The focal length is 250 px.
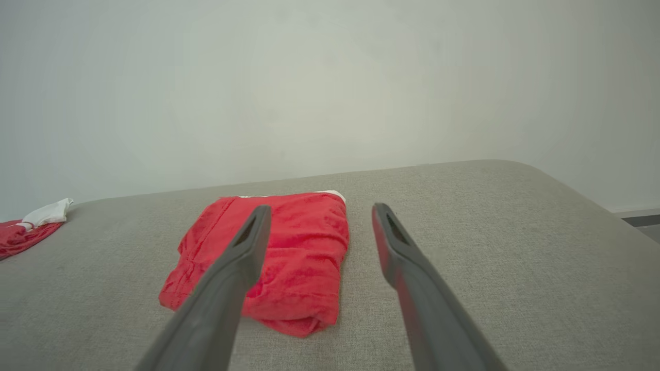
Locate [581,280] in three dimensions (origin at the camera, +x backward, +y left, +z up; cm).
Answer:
(-21.5, -22.2, -6.7)

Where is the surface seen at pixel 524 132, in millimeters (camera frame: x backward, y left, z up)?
(-598, -466, 174)

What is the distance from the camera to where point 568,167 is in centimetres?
62.4

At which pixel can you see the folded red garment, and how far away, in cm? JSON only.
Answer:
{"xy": [278, 257], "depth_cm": 22.8}

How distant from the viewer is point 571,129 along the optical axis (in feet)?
1.916

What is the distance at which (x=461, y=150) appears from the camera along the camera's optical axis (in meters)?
0.629

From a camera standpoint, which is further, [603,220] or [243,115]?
[243,115]

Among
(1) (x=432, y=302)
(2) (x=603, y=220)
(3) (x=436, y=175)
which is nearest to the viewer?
(1) (x=432, y=302)

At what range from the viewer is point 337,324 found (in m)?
0.211

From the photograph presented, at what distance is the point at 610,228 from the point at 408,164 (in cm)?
42.3

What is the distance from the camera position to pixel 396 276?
8.4cm

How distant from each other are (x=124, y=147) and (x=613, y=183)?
4.351 ft

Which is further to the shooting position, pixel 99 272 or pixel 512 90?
pixel 512 90

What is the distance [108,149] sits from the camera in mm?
696

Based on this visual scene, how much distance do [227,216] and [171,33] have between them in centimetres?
53.5

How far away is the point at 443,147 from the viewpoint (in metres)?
0.629

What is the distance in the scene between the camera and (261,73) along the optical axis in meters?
0.580

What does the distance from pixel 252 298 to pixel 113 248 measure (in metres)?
0.284
